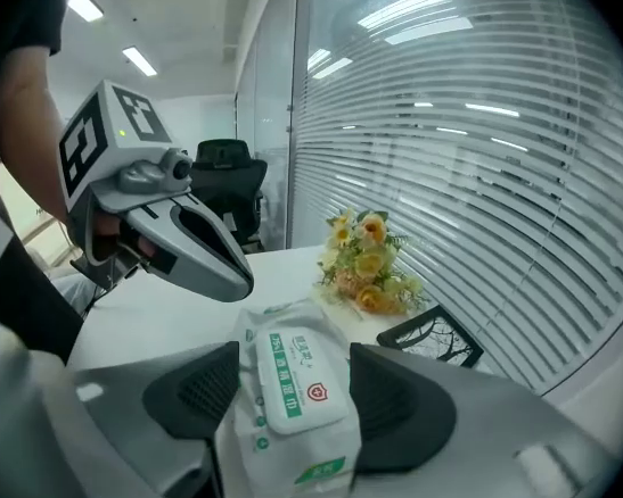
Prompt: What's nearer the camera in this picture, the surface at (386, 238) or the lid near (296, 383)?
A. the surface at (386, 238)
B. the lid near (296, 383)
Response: B

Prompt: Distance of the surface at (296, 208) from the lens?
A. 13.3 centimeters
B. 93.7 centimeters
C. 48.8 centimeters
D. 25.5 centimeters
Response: B

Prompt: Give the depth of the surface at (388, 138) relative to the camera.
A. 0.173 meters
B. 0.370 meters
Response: B

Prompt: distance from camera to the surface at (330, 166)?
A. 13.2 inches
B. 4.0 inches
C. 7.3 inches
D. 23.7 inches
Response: D

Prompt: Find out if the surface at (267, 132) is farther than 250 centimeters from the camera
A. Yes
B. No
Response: B

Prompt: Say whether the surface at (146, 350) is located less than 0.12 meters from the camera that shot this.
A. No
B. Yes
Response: A

